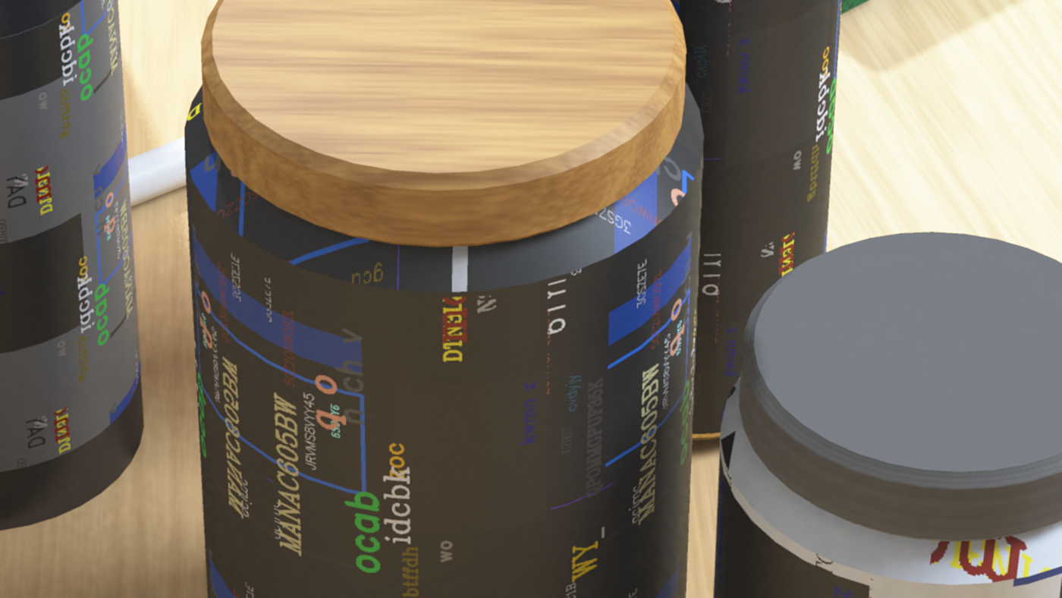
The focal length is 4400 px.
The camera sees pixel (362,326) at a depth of 720 mm.
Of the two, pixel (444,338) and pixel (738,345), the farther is pixel (738,345).
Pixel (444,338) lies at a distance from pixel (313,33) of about 58 mm.
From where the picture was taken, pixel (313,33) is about 735 mm away.
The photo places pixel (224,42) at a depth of 733 mm.
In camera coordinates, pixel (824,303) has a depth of 745 mm.
